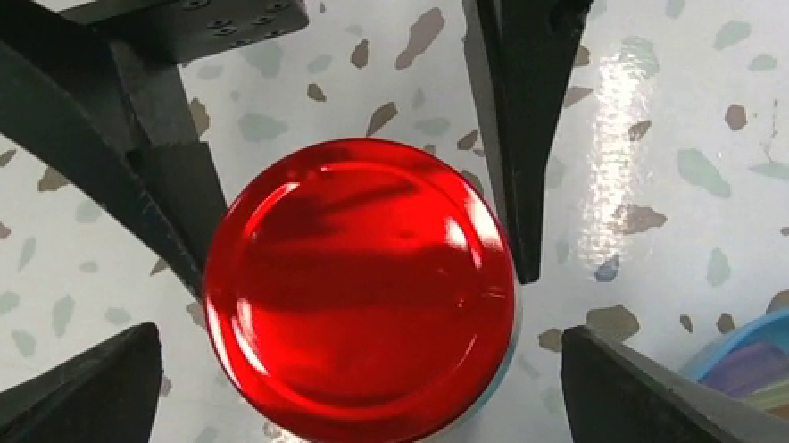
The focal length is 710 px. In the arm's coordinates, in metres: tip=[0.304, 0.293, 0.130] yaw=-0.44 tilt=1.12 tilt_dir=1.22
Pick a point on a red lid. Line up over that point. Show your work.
Red lid: pixel (359, 293)
Spot straight below the gripper: (357, 343)
Error right in the image ≈ 0.003 m
Error up in the image ≈ 0.008 m
Image right, in the arm's axes = (cos(yaw), sin(yaw)) = (cos(-0.44), sin(-0.44)) = (0.905, -0.426)
Image up, in the arm's axes = (-sin(yaw), cos(yaw)) = (0.426, 0.905)
Move = error right · image right + error up · image up = 0.003 · (0.905, -0.426) + 0.008 · (0.426, 0.905) = (0.006, 0.006) m
Target = tip + move = (0.304, 0.293) + (0.006, 0.006) = (0.310, 0.299) m
Length of the move = √(0.006² + 0.006²) = 0.008 m
Lined up before the move (within 0.02 m)? 0.008 < 0.02, so yes
